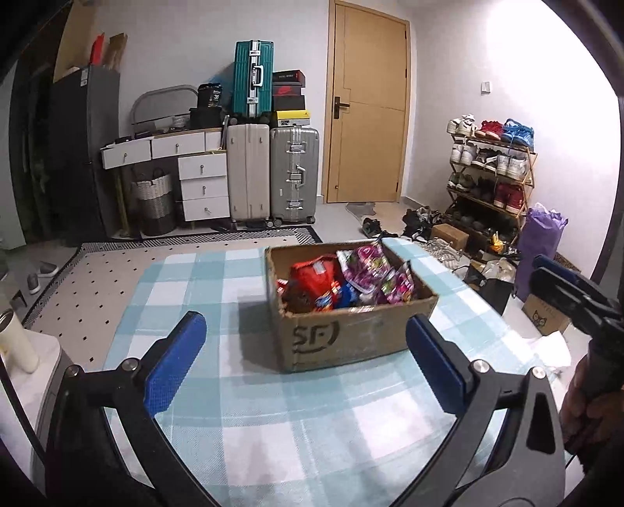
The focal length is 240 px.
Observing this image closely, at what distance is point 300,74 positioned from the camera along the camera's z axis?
1552 mm

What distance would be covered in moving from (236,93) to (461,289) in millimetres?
1707

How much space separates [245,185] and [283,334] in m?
1.568

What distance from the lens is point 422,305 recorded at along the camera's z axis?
0.268 m

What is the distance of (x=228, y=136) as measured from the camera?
1.477 meters

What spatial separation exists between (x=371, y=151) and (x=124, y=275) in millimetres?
2456

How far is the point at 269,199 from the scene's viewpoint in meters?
1.794

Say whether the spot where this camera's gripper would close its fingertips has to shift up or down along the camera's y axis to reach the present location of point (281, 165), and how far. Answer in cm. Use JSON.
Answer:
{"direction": "up", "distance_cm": 60.4}

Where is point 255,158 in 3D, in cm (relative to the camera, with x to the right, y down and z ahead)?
(-35.2, -60.4, 159.1)

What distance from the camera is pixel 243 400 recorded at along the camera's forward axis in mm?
240

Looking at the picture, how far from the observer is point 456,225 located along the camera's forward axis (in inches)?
62.31

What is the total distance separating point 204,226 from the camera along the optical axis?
71.18 inches

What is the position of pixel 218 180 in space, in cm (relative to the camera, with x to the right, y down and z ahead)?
(-62.1, -46.1, 160.9)

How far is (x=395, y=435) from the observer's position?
19.6cm

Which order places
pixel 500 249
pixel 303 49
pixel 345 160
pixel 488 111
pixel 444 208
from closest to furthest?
1. pixel 500 249
2. pixel 488 111
3. pixel 303 49
4. pixel 444 208
5. pixel 345 160

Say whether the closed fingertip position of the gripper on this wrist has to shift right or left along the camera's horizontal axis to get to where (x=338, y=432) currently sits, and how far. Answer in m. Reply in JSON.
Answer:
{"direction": "right", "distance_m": 0.038}

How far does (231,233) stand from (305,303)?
1.562 m

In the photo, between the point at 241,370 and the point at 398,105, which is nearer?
the point at 241,370

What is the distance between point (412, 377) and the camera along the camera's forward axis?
0.270 meters

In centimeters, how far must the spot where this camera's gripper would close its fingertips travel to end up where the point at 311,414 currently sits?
19.1

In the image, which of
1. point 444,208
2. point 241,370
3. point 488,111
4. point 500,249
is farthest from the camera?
point 444,208

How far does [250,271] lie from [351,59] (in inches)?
93.48

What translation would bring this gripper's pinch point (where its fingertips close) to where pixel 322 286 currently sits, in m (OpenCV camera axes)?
(0.020, 0.013, 0.140)

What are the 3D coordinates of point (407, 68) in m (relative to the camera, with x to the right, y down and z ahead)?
(1.142, -1.975, 1.967)

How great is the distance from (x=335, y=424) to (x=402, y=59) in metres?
3.014

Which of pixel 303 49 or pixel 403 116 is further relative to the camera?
pixel 403 116
